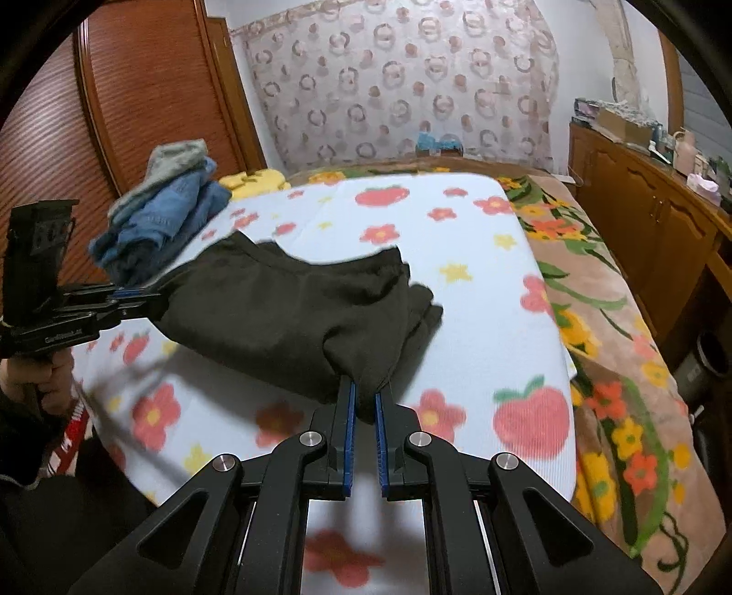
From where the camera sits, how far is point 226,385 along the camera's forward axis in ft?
0.639

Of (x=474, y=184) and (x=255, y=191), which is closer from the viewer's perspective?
(x=474, y=184)

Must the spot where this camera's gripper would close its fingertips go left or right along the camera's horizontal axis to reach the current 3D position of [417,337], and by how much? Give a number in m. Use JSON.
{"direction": "right", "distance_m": 0.033}

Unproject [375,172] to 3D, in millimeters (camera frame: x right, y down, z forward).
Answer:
(78, -665, 1225)

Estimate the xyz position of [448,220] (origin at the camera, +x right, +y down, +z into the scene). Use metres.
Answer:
(0.096, -0.104, 0.291)

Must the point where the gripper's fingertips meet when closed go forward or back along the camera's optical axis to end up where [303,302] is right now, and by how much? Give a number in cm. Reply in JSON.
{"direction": "forward", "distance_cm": 3.9}

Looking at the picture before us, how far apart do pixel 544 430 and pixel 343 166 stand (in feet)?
5.002

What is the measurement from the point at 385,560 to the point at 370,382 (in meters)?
0.087

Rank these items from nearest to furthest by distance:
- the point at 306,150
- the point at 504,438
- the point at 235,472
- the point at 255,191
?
1. the point at 235,472
2. the point at 504,438
3. the point at 255,191
4. the point at 306,150

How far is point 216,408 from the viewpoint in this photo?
0.180m

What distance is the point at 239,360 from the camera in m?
0.160

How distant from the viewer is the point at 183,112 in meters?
0.797

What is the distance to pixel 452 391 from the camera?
0.496ft

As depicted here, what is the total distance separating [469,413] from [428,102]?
199.6 cm

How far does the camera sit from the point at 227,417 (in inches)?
6.84

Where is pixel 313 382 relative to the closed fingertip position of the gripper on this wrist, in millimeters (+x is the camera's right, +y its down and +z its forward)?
(-24, -4, 13)

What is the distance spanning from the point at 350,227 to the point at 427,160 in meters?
1.189

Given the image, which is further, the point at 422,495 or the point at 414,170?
the point at 414,170

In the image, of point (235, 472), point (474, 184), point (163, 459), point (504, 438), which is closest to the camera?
point (235, 472)

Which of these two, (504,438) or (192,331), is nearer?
(504,438)

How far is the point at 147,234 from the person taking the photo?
1.078 feet

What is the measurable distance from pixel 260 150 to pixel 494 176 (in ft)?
5.944

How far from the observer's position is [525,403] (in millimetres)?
134

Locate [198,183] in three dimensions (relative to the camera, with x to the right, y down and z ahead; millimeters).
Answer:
(-274, -230, 409)

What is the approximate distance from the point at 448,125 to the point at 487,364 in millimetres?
1941

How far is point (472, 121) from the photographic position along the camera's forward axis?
4.757ft

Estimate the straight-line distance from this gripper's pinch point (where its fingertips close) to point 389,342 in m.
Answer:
0.029
